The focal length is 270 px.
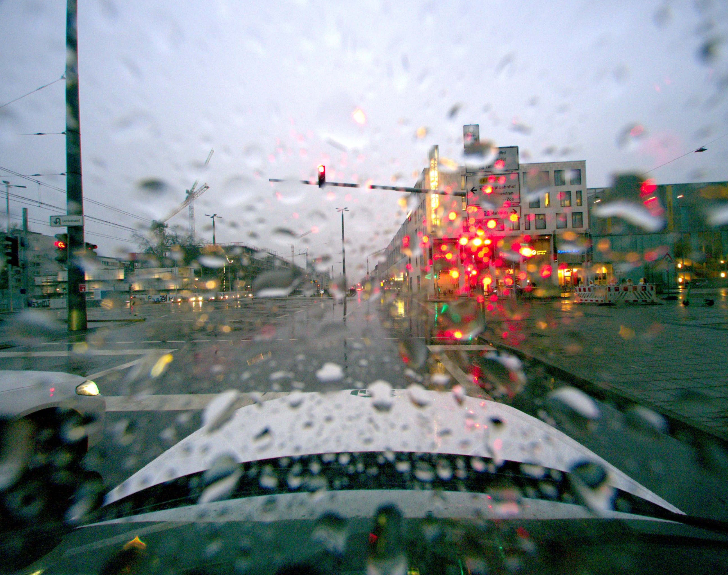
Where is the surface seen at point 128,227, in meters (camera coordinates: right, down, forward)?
(-9.71, -2.33, 10.98)

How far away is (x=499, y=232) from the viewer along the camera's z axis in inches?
1760

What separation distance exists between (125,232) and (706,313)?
21976 millimetres

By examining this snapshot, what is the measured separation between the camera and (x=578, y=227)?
44.3 meters

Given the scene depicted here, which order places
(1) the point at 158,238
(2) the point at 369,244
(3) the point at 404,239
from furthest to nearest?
(1) the point at 158,238, (3) the point at 404,239, (2) the point at 369,244

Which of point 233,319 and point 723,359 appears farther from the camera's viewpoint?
point 233,319

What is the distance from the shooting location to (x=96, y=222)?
10.4m

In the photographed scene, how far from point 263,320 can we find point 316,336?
5.60 meters

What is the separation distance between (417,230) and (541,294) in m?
31.3

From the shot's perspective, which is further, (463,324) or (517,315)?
(517,315)

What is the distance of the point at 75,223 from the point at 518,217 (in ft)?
54.2

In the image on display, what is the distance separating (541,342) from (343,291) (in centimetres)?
4034

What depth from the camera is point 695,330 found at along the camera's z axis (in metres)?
6.84

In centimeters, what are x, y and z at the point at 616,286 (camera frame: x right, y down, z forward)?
(1356, 6, 1491)

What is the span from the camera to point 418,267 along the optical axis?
52570 millimetres

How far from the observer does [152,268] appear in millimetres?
66437

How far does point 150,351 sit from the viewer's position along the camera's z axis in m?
6.71

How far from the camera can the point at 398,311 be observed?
56869 mm

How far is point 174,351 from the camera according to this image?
22.0ft

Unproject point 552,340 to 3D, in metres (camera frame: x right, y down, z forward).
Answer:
(4.53, 1.34, 6.74)

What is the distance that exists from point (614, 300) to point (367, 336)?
15058 mm

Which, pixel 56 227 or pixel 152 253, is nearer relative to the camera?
pixel 56 227

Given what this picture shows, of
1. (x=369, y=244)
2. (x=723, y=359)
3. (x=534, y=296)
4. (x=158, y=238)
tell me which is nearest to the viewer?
(x=723, y=359)
